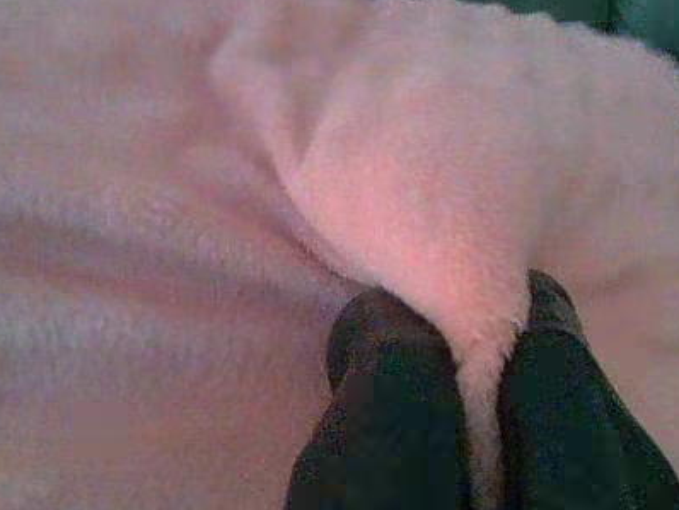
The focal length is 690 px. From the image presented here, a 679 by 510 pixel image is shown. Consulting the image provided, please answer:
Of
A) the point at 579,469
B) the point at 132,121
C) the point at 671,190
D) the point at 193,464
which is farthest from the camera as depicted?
the point at 671,190

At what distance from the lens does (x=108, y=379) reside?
0.297 ft

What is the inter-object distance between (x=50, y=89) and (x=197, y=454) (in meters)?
0.062

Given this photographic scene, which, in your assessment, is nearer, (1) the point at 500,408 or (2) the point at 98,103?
(1) the point at 500,408

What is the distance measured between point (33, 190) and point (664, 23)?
93.6 cm

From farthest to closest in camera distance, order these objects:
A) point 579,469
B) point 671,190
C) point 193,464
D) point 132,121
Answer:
point 671,190 > point 132,121 > point 193,464 > point 579,469

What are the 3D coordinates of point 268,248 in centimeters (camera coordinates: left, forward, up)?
(1.0, 10.1, 0.1)

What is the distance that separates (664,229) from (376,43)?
0.218ft

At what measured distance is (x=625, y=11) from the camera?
86.2cm

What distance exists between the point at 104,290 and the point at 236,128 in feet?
0.113

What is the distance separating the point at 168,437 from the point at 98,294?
0.021 m

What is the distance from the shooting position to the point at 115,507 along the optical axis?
3.25 inches

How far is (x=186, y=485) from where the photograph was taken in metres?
0.085

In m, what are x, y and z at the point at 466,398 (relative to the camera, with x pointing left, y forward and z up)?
(-0.013, 0.069, -0.015)

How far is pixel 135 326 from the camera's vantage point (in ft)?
0.308

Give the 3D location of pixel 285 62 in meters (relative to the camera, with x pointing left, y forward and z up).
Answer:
(0.009, 0.125, 0.034)

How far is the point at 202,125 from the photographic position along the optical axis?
4.50 inches

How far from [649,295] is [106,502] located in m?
0.094

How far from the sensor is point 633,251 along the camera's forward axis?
0.122 m

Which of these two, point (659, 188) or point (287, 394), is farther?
point (659, 188)

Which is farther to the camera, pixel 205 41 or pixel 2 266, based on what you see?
pixel 205 41

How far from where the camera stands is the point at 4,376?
0.290 feet

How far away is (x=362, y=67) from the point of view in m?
0.122
